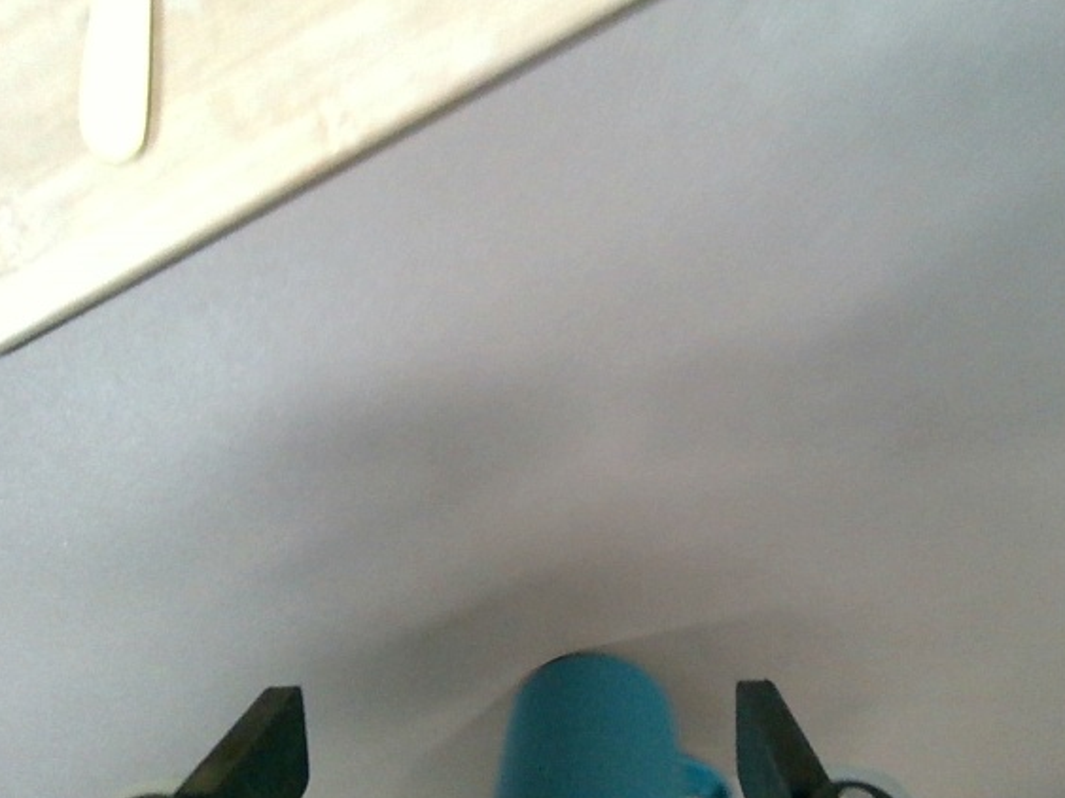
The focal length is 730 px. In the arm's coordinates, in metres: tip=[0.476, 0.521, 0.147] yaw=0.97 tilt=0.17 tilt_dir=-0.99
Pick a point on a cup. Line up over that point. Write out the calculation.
Cup: at (594, 785)
Where the gripper would land: (565, 469)
Offset right in the image: about 0.015 m
Offset up in the image: about -0.072 m
Image right, in the arm's axes = (cos(yaw), sin(yaw)) = (cos(0.97), sin(0.97)) = (0.565, 0.825)
Image up, in the arm's axes = (-sin(yaw), cos(yaw)) = (-0.825, 0.565)
Move = offset right * image right + offset up * image up = 0.015 * (0.565, 0.825) + (-0.072) * (-0.825, 0.565) = (0.068, -0.028) m
Target = tip + move = (0.476, 0.521) + (0.068, -0.028) = (0.544, 0.493) m
Distance to move = sqrt(0.068^2 + (-0.028)^2) = 0.074 m
Lined up before moving (within 0.02 m)? 0.074 >= 0.02, so no
